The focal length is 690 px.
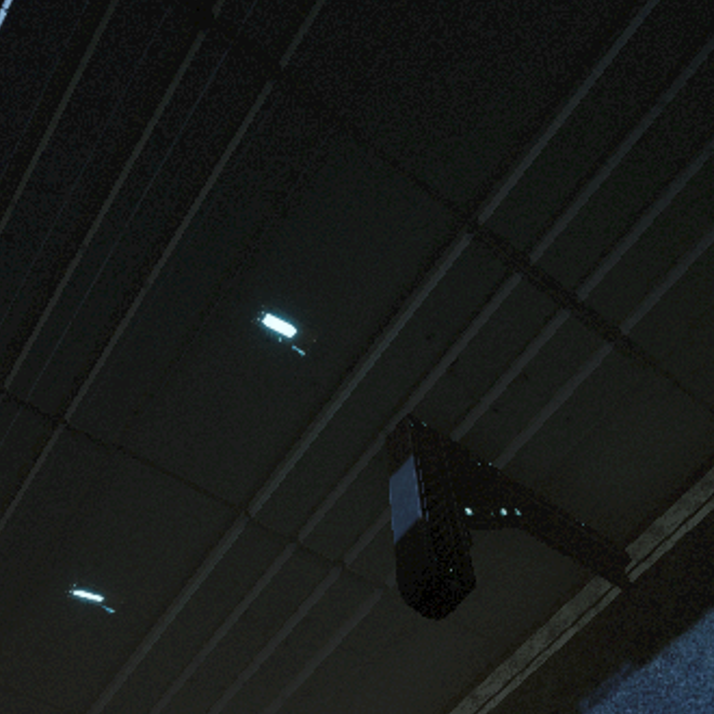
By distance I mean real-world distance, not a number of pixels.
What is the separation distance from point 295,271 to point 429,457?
327 cm

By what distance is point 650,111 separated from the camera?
9.03 metres

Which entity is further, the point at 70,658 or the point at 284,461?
the point at 70,658

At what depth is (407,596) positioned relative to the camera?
25.0 feet

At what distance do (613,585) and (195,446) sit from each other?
7545mm

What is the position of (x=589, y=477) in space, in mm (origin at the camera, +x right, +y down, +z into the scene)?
(4006, 2081, 11456)

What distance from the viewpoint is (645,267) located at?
976 cm

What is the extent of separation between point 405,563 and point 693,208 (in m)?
6.25

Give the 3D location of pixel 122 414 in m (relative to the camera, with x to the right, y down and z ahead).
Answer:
(-3.49, 0.91, 10.70)

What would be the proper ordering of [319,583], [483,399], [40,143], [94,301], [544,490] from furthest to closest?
[319,583] > [544,490] > [483,399] > [94,301] > [40,143]

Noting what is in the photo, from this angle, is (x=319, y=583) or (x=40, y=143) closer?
(x=40, y=143)

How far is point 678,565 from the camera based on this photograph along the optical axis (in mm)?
10654

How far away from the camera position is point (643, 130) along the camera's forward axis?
29.7 ft

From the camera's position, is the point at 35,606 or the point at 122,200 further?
the point at 35,606

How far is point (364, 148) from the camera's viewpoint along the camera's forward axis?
936 cm

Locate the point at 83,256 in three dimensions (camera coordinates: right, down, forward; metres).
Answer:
(-3.62, -1.30, 9.74)

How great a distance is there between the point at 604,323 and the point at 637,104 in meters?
3.02

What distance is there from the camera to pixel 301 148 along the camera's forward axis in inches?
361

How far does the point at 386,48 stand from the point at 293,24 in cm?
115

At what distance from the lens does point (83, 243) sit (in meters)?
9.73

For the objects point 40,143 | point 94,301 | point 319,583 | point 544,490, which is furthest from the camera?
point 319,583

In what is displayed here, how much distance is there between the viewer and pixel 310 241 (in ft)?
32.3

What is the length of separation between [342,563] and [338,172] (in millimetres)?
6765
